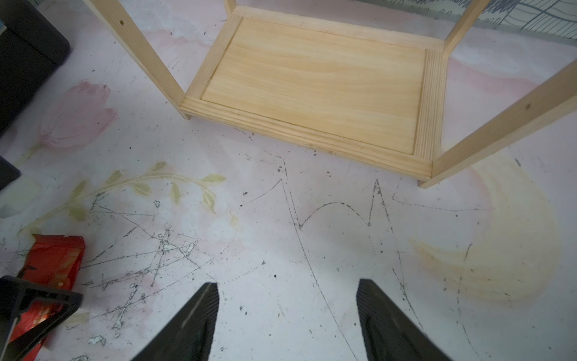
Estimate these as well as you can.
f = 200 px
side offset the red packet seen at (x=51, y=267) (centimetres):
23.9 to the left
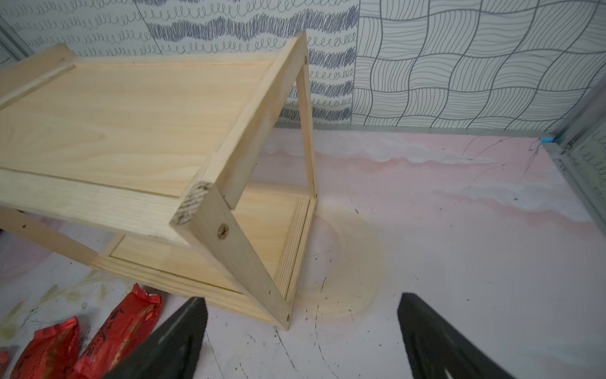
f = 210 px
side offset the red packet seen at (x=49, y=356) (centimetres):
28.4 to the left
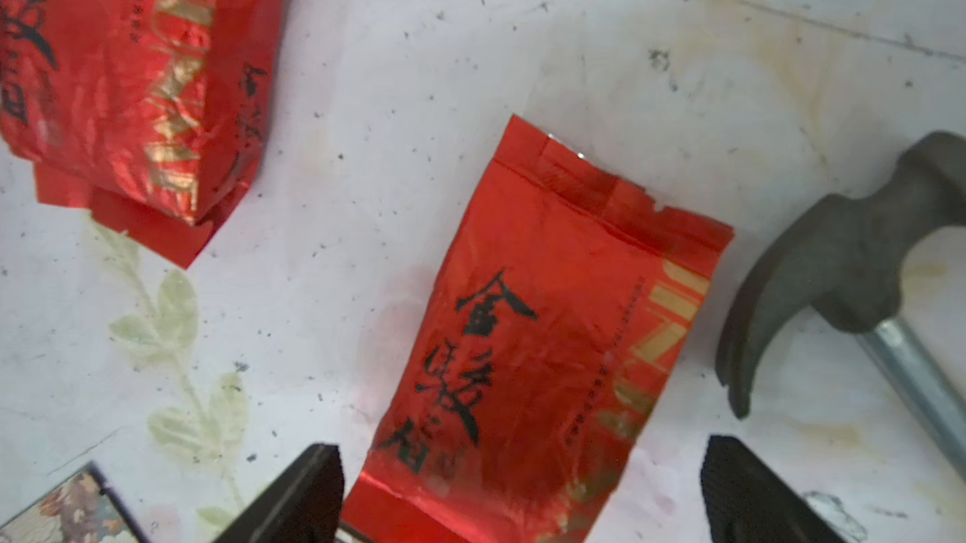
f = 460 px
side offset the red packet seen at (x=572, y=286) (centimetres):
1.1 to the right
